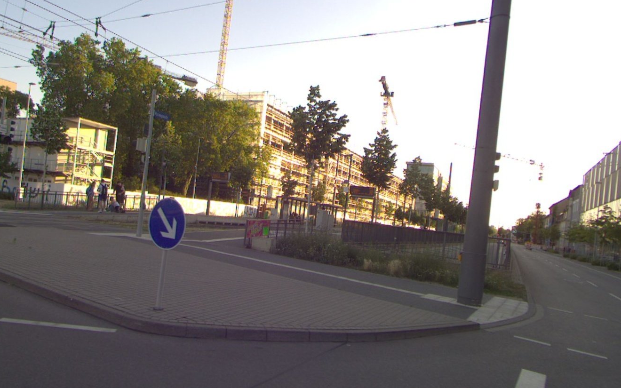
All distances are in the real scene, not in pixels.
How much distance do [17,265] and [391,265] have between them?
10440 mm

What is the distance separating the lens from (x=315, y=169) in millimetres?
18208

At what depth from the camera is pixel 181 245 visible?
17.3 feet

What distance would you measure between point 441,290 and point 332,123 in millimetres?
8653

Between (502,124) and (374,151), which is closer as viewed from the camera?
(502,124)

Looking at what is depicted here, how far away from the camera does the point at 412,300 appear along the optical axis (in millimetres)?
9514

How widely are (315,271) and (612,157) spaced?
82.2 meters

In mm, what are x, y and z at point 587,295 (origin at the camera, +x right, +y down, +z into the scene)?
(9813, 3492, 17233)

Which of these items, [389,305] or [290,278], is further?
[290,278]

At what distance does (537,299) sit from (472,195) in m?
5.06

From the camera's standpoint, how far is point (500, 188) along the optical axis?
9976mm

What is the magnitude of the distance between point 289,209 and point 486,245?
3995 centimetres

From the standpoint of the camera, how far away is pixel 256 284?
8002 millimetres

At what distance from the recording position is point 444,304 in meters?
9.46

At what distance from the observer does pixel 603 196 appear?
82.9 metres

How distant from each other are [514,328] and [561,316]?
313 centimetres

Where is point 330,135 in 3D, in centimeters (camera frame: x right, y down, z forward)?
(78, -220, 1827)

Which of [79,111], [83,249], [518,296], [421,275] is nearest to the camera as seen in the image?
[83,249]

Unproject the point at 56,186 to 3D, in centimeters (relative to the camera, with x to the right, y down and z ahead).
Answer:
(-2464, -75, 4335)

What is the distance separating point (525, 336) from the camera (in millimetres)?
7620

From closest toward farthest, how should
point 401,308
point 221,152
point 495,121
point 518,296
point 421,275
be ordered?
point 401,308
point 495,121
point 518,296
point 421,275
point 221,152

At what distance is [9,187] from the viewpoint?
4683 centimetres
